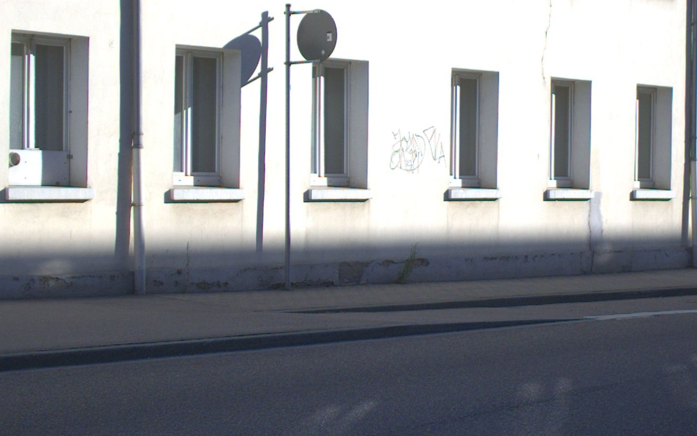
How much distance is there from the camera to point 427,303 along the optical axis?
19967 millimetres

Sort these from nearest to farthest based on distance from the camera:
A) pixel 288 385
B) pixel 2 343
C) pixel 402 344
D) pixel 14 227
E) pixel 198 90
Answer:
1. pixel 288 385
2. pixel 2 343
3. pixel 402 344
4. pixel 14 227
5. pixel 198 90

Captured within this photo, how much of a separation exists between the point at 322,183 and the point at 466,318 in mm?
3458

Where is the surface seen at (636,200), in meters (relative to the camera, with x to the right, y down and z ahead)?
(4.16, -0.25, 26.34)

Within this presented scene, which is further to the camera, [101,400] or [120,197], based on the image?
[120,197]

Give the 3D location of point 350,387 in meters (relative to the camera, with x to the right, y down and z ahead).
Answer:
(0.01, 1.18, 12.86)

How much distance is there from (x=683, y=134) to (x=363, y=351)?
1345 cm

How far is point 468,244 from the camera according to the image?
76.9 feet

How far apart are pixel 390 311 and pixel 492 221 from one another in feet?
16.1

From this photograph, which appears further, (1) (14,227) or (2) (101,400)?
(1) (14,227)

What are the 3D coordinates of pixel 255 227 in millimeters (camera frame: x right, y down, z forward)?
(-1035, 112, 20496)

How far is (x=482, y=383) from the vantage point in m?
13.5

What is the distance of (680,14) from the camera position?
89.1 ft

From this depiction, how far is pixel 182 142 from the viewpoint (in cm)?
1961

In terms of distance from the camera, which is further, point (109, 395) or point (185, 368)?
point (185, 368)

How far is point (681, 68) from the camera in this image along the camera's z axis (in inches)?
1070

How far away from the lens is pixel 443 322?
17.1 m

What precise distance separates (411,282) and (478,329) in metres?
5.41

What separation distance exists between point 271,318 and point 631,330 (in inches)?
140

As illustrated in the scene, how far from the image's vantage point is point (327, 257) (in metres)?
21.4

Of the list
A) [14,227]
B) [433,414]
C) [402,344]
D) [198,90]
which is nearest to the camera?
[433,414]

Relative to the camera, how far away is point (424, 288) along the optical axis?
21.9 metres

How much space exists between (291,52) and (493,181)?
14.7ft
